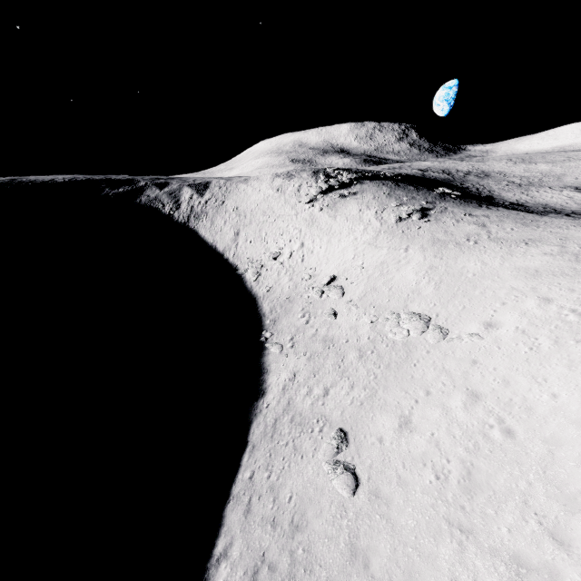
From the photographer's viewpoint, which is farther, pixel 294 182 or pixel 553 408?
pixel 294 182

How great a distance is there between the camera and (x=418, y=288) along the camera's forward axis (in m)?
23.5

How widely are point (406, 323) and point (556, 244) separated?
1309 centimetres

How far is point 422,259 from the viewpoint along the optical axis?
2667 cm

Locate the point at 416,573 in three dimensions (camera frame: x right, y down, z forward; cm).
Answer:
(349, 785, 806)

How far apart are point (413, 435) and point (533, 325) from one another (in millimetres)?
9137

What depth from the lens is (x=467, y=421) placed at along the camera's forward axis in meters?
12.1

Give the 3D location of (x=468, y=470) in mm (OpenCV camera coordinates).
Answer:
(6294, 6358, 10250)

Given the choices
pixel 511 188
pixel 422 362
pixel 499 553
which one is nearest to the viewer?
pixel 499 553

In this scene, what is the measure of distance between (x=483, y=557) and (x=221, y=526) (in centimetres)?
866

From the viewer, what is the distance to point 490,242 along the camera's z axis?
24953 millimetres

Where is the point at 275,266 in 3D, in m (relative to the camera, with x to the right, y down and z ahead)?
(-1.77, -2.85, 34.41)

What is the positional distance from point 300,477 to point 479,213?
106 feet

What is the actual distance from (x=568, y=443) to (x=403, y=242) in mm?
22788

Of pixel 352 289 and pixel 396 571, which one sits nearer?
pixel 396 571

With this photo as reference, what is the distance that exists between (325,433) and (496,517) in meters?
7.15

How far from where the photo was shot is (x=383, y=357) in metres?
18.2

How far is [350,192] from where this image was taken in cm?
4025

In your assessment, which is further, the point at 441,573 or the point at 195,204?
the point at 195,204

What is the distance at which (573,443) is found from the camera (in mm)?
9500

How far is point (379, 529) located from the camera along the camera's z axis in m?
9.46

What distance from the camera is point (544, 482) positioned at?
29.2 feet

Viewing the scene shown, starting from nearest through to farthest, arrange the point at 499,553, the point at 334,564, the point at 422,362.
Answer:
1. the point at 499,553
2. the point at 334,564
3. the point at 422,362
